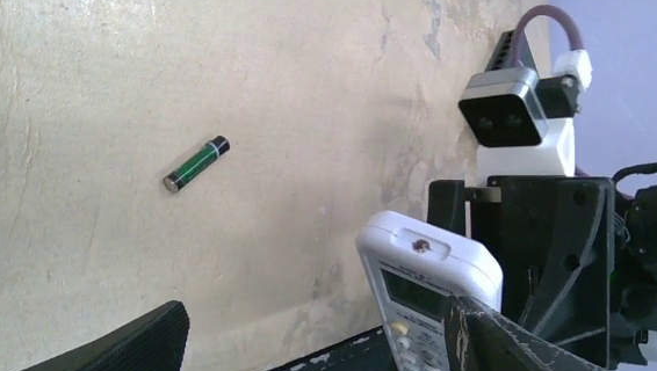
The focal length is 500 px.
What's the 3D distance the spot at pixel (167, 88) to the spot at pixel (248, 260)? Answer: 10.8 cm
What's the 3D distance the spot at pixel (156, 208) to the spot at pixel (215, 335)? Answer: 8.0 cm
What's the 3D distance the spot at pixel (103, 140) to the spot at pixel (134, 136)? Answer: 1.6 cm
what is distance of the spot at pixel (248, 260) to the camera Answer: 30.3 cm
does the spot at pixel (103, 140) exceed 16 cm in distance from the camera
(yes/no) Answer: yes
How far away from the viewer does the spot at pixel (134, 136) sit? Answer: 25.7 cm
